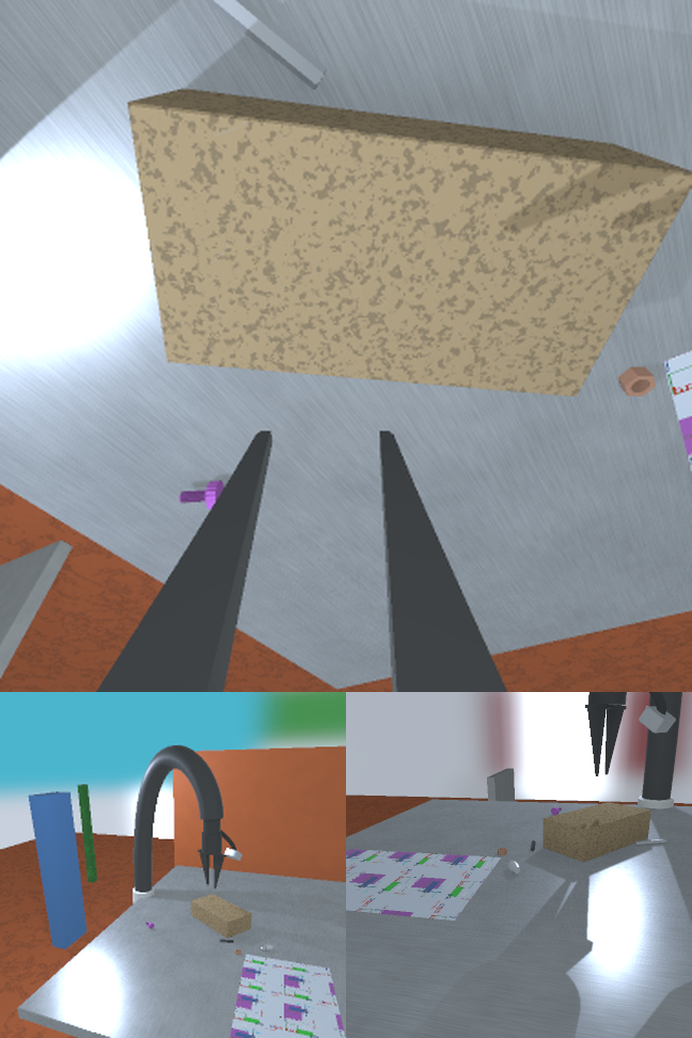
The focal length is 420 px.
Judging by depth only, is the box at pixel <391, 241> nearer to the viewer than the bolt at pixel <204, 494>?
Yes
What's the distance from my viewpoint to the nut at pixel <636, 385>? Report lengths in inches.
10.3
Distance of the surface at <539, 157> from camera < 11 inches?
Yes
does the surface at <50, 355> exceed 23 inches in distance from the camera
No
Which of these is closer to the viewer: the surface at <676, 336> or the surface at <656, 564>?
surface at <676, 336>
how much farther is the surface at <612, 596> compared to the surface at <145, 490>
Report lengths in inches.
3.9
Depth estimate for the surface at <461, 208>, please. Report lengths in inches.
5.7
